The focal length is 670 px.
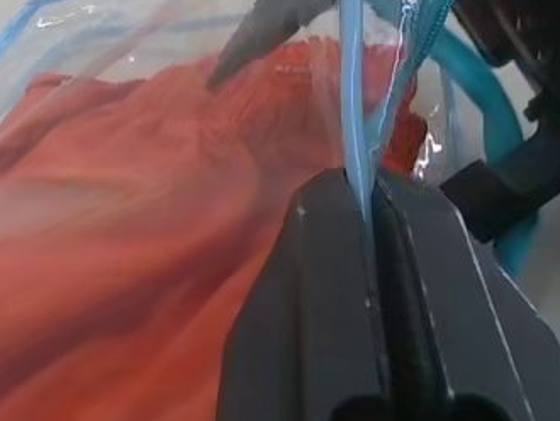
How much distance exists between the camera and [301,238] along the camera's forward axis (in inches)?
2.78

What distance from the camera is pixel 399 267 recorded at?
7.1 cm

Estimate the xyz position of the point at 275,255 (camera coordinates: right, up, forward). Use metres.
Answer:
(0.000, -0.005, 0.073)

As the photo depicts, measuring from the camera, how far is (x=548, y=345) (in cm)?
6.3

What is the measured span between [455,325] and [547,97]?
0.121 m

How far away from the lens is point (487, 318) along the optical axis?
64 millimetres

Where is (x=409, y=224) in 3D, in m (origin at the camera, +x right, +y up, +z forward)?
(0.014, -0.001, 0.073)

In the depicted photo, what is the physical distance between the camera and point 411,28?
0.103m

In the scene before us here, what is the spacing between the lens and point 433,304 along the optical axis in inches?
2.54

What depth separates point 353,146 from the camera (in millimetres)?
89

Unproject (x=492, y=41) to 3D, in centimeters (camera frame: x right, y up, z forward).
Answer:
(5.4, 4.3, 16.6)

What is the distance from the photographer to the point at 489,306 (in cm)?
6.5

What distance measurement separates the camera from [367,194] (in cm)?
8.0
